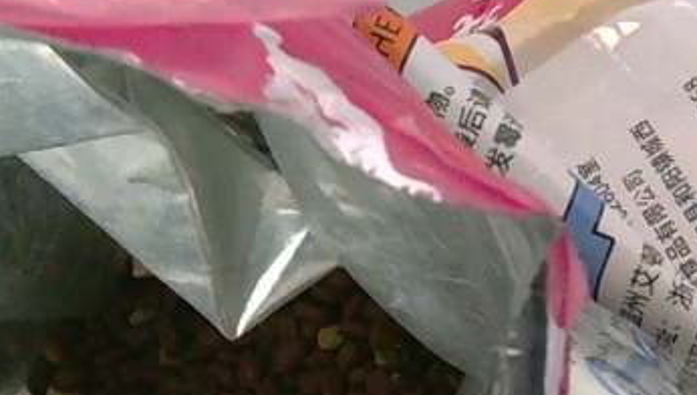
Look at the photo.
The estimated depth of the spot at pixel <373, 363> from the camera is 263 millimeters.
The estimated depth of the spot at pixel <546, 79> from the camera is 135 millimeters.
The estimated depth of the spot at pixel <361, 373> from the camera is 264 millimeters.
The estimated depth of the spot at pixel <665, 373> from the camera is 123 millimeters.
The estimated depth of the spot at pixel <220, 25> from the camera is 97 millimeters.
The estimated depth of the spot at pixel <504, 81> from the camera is 136 millimeters.
